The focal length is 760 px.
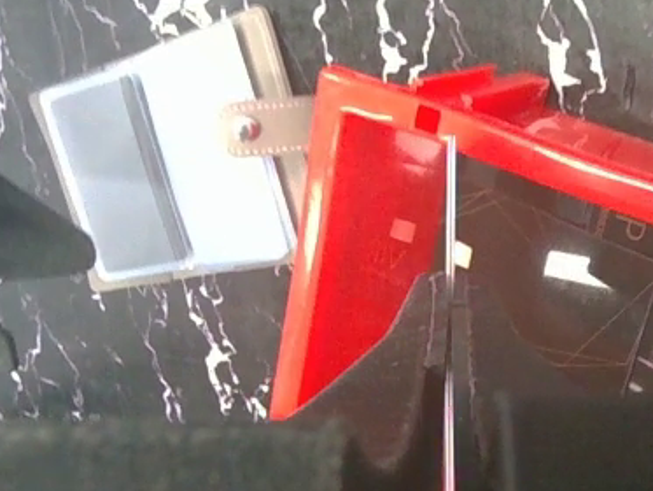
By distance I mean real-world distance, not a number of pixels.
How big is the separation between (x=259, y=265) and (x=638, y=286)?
0.164m

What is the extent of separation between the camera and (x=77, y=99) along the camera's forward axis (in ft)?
1.224

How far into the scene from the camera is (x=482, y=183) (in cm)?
26.8

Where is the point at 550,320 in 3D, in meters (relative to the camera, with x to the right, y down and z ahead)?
(0.078, 0.026, 0.257)

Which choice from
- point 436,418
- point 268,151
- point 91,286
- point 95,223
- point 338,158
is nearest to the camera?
point 436,418

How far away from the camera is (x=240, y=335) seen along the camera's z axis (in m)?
0.370

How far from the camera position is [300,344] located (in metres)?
0.237

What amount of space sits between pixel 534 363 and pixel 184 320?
312mm

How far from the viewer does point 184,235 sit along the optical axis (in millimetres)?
357

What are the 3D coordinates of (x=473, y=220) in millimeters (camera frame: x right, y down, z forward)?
(54, -9, 272)

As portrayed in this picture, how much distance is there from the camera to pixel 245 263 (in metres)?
0.340

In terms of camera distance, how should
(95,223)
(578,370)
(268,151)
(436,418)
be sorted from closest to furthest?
(436,418)
(578,370)
(268,151)
(95,223)

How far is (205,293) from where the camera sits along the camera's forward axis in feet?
1.235

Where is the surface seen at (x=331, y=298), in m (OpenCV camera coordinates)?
(0.003, 0.016, 0.234)

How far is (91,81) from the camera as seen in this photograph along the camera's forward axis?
367 mm

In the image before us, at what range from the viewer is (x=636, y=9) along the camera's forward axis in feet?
0.725

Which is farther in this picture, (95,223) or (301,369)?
(95,223)

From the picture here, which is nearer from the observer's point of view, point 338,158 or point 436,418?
point 436,418

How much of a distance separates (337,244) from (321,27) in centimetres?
10.9

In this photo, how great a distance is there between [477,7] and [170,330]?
229 mm

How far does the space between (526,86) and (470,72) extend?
2.0 centimetres

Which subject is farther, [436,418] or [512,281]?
[512,281]

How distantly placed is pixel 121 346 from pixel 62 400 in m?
0.073
